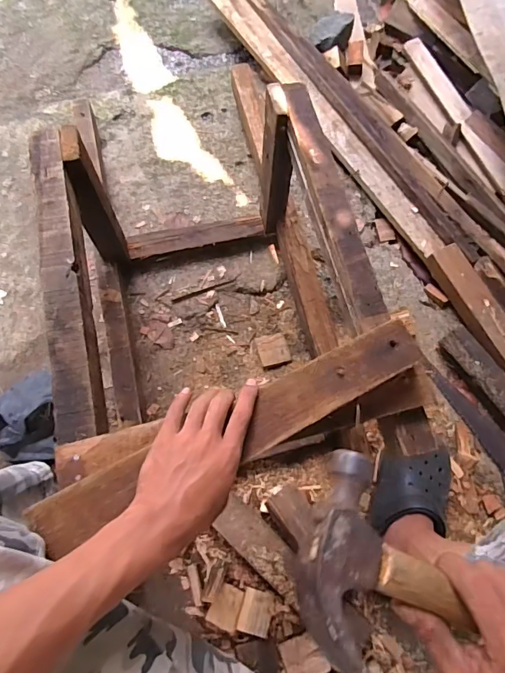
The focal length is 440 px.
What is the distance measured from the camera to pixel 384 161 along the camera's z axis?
977mm

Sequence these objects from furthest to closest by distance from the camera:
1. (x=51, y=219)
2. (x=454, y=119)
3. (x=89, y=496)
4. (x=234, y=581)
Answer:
(x=454, y=119) → (x=234, y=581) → (x=51, y=219) → (x=89, y=496)

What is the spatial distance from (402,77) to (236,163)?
0.504 m

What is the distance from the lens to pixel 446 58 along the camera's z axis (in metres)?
1.069

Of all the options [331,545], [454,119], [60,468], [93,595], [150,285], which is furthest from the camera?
[454,119]

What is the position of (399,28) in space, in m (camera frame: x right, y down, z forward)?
(0.384, -0.804, 1.132)

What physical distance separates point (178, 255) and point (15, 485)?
0.546 metres

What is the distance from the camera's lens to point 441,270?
88.8 centimetres

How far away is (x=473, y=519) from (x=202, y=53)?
1259 millimetres

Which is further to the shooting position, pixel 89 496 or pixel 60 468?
pixel 60 468

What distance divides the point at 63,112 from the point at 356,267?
0.877 metres

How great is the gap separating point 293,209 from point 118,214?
39.0 centimetres

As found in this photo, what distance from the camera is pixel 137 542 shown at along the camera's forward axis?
13.83 inches

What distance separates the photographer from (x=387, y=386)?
1.638 ft

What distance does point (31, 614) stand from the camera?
11.21 inches

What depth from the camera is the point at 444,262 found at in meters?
0.895

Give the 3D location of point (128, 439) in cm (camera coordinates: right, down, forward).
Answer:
(-13.2, 10.9, 46.9)

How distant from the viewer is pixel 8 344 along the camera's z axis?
87.3cm

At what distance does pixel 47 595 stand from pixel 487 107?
1.227 metres

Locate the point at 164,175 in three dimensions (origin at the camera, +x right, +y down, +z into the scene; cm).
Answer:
(-20.2, -36.9, 100.5)

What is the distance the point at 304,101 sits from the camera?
646mm

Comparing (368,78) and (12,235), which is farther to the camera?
(368,78)

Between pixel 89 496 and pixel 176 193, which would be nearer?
pixel 89 496
